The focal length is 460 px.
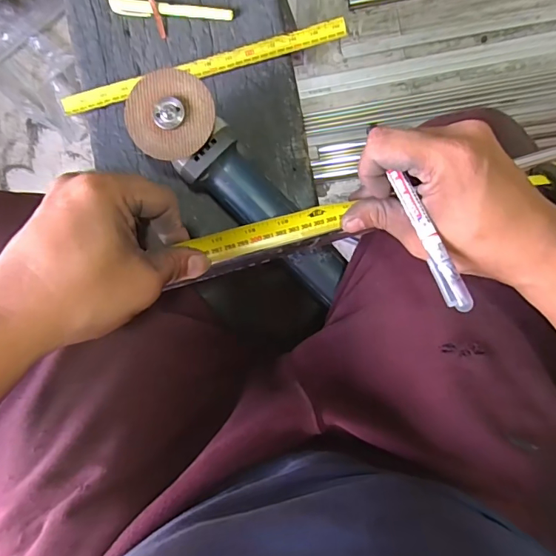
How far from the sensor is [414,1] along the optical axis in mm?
869

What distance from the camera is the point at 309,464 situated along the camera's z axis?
32.6cm

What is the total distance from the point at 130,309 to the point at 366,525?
0.185 m

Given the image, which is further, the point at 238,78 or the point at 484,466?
the point at 238,78

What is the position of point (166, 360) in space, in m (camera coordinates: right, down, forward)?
(-0.092, 0.069, 0.384)

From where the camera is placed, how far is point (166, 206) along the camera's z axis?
0.304 m

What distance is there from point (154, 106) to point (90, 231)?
227 mm

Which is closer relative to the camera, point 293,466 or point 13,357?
point 13,357

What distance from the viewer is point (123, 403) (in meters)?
0.355

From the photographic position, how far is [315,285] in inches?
18.74

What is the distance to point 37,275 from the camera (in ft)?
0.809

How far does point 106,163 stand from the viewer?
535 millimetres

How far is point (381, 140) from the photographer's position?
0.273 m

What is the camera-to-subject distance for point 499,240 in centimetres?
27.6

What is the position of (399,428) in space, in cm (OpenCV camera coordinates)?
(9.3, 11.5, 35.0)

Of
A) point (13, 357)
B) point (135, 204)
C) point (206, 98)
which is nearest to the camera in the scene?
point (13, 357)

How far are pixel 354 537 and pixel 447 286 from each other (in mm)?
155

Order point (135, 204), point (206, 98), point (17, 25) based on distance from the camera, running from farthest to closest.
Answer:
point (17, 25) → point (206, 98) → point (135, 204)

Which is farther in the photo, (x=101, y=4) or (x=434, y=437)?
(x=101, y=4)

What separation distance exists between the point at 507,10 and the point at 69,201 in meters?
0.950

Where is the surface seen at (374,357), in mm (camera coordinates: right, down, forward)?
(77, 63, 366)

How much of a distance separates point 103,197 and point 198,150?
0.194m

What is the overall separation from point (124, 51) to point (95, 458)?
0.435 m
